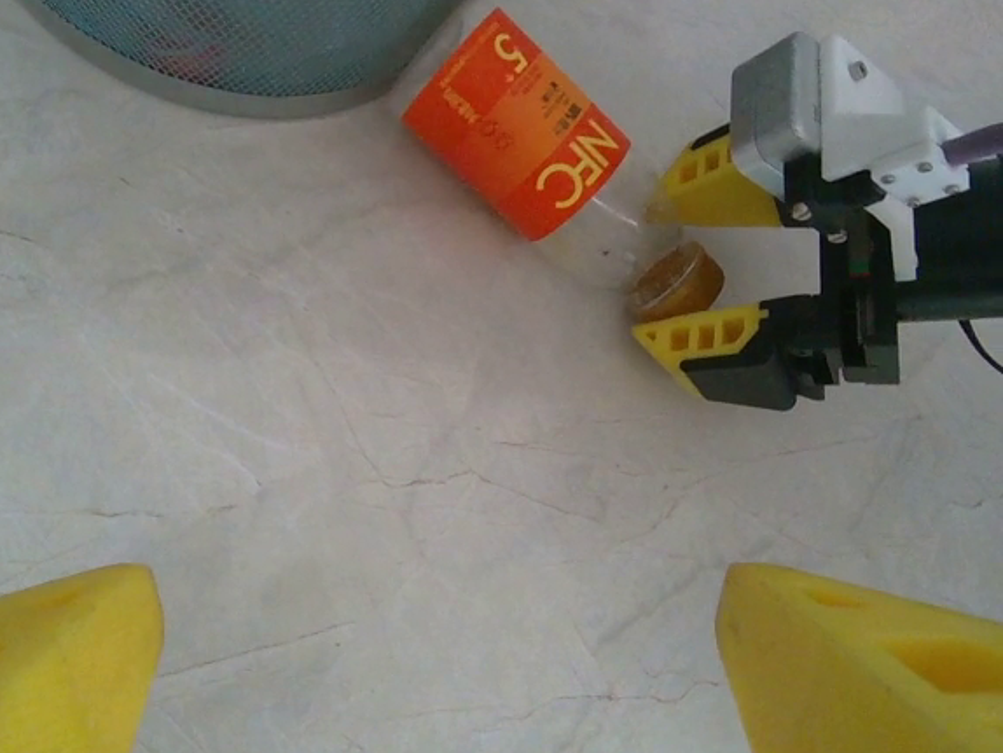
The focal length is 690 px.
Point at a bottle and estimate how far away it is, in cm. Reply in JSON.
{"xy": [481, 95], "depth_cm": 25.3}
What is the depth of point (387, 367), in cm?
27.4
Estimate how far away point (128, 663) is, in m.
0.085
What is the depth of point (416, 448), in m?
0.268
